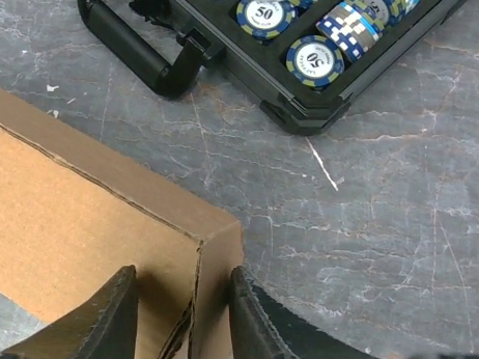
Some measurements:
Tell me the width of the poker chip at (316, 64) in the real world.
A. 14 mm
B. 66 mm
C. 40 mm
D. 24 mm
C
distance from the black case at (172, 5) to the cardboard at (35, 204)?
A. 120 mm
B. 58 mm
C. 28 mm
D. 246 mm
D
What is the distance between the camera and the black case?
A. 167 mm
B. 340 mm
B
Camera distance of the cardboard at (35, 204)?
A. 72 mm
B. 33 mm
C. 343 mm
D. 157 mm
D
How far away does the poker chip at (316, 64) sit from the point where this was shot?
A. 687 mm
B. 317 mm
B
